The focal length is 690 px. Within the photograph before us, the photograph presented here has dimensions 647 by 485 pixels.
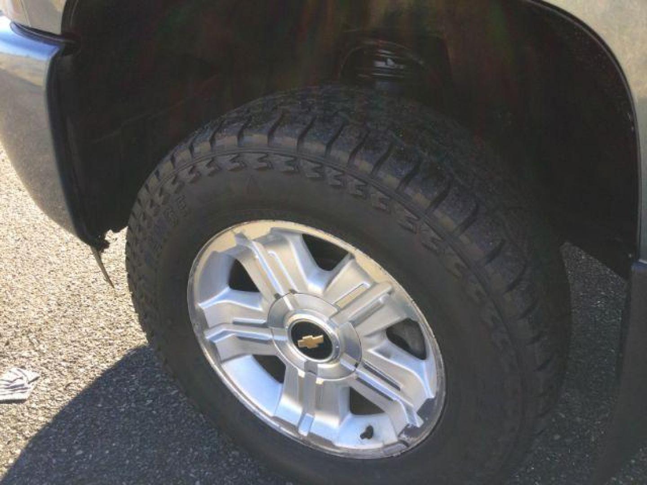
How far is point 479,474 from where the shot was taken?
163 centimetres

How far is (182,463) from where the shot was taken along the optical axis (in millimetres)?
2041

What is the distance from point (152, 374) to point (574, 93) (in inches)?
62.7

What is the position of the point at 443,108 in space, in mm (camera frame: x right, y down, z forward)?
(334, -373, 1934)

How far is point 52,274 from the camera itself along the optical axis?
2.92 meters

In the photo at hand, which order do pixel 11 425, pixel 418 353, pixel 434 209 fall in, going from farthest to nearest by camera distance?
1. pixel 11 425
2. pixel 418 353
3. pixel 434 209

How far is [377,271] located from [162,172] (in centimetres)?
58

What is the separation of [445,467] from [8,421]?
1.43 m

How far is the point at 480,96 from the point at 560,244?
45 cm

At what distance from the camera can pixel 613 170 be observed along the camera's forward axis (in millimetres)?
1664

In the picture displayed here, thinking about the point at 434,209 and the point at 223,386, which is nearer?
the point at 434,209

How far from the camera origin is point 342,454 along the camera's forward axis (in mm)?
1836

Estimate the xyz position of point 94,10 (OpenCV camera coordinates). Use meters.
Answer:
(-0.55, -0.56, 1.68)

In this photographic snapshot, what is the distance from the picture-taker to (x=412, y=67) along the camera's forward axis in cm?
186

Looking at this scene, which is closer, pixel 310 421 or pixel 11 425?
pixel 310 421

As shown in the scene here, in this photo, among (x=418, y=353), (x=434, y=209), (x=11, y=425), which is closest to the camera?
(x=434, y=209)

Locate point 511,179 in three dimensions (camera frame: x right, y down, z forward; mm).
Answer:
(429, -143, 1584)

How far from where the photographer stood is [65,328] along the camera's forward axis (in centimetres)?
260

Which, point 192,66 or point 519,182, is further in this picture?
point 192,66

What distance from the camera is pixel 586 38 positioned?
1279 millimetres

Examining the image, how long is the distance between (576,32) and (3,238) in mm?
2781

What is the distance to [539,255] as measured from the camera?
1499mm

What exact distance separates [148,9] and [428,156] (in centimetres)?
85
